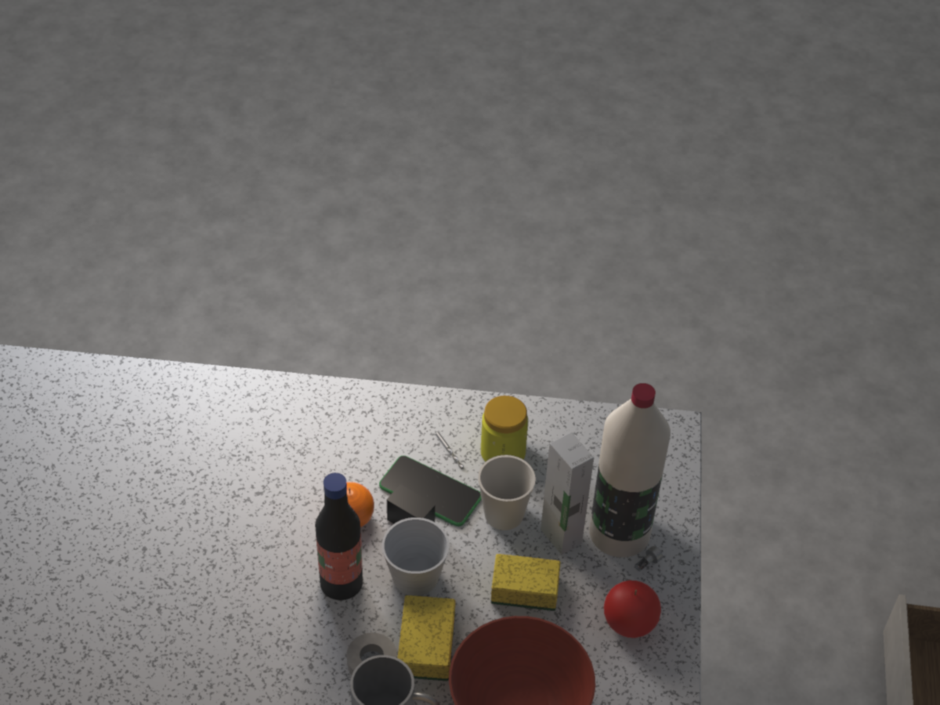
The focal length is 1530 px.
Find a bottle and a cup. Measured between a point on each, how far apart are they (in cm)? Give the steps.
Bottle: at (629, 475), depth ~ 202.0 cm
Cup: at (505, 490), depth ~ 221.0 cm
Gap across the image ~ 16.4 cm
Depth gap = 221.0 - 202.0 = 19.0 cm
Total distance = sqrt(gap across the image**2 + depth gap**2) = sqrt(16.4**2 + 19.0**2) = 25.1 cm
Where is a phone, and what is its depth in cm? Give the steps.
Position in the image: (433, 489)
Opposite edges: (389, 469), (472, 511)
Apparent size = sqrt((472 - 389)**2 + (511 - 469)**2) = 93 px
True size ~ 14.1 cm
Distance from the camera = focal length * true size / apparent size = 1530 * 14.1 / 93 = 232.0 cm
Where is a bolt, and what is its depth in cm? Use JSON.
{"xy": [649, 558], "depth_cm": 214.2}
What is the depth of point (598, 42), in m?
3.988
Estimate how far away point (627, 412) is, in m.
1.978
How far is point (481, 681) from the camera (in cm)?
201.0
